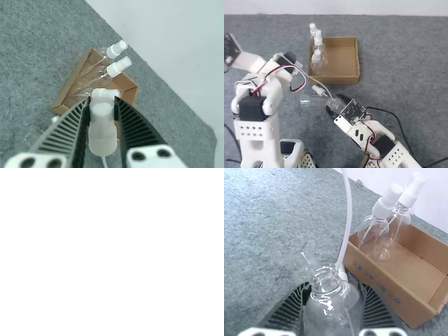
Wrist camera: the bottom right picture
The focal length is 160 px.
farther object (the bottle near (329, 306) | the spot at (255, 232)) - the spot at (255, 232)
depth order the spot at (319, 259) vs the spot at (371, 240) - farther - the spot at (319, 259)
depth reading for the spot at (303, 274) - 9.8 inches
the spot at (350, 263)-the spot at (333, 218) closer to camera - the spot at (350, 263)
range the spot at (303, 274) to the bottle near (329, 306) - 5.7 inches
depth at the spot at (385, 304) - 3.9 inches
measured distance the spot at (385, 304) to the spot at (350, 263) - 6.2 inches
